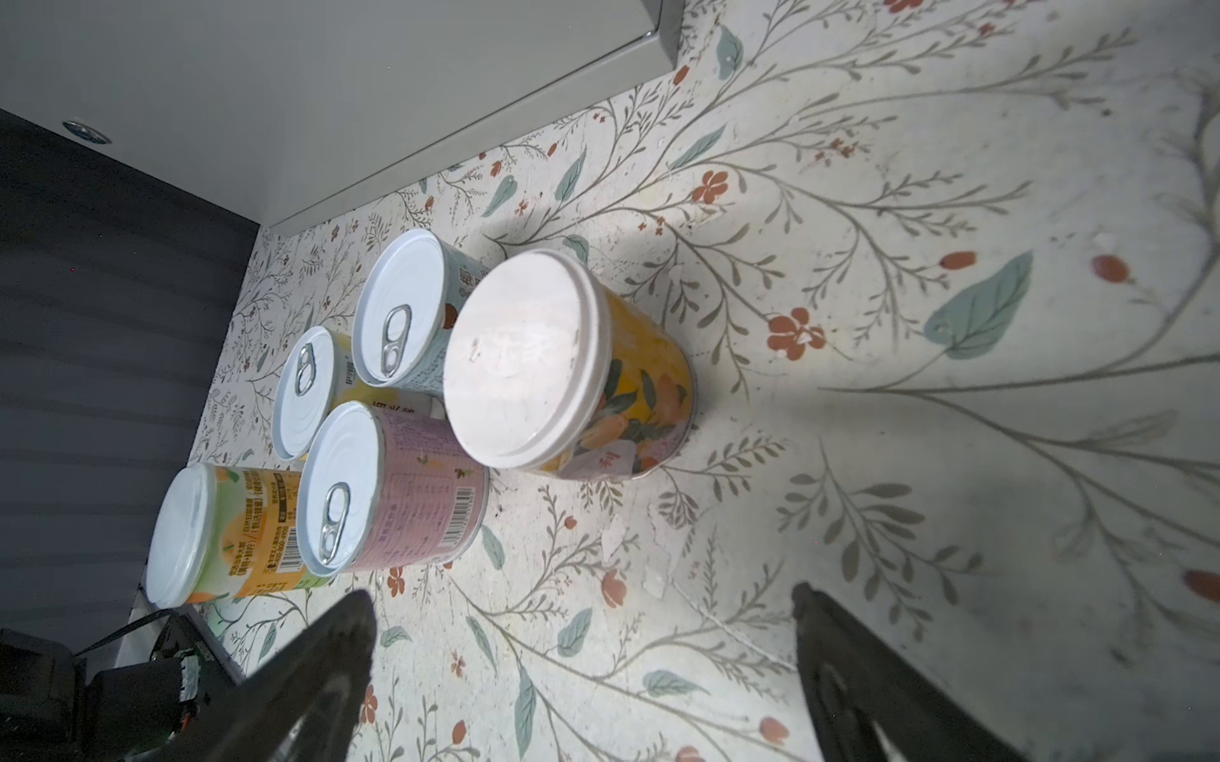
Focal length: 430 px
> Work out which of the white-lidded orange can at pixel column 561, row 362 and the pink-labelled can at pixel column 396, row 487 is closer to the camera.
the white-lidded orange can
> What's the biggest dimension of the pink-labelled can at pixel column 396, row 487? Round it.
approx. 0.10 meters
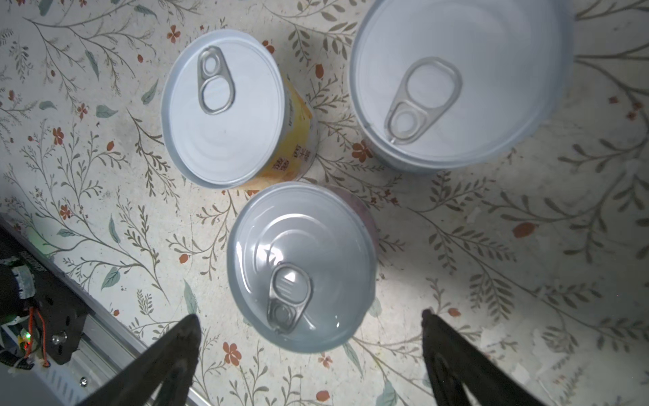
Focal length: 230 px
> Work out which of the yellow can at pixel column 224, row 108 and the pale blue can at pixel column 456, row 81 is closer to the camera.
the pale blue can
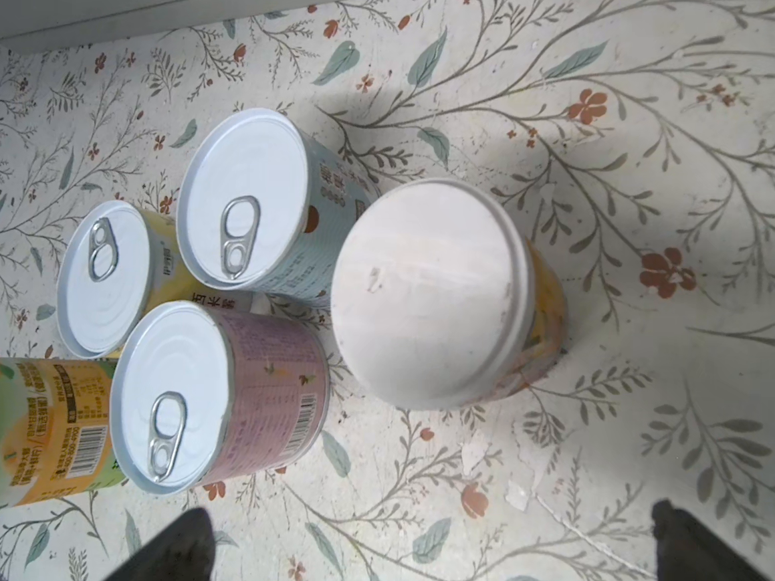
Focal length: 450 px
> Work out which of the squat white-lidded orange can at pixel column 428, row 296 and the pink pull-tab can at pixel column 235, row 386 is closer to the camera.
the squat white-lidded orange can
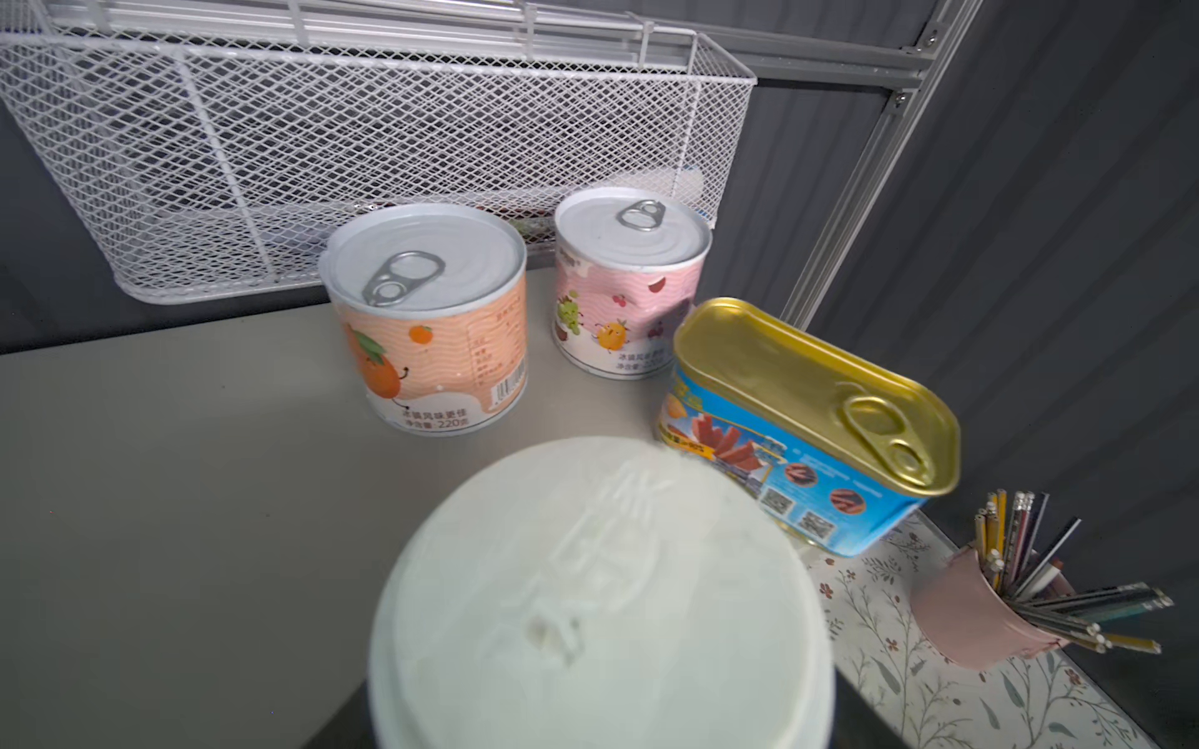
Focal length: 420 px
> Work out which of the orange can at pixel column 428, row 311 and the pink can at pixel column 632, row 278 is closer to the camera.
the orange can
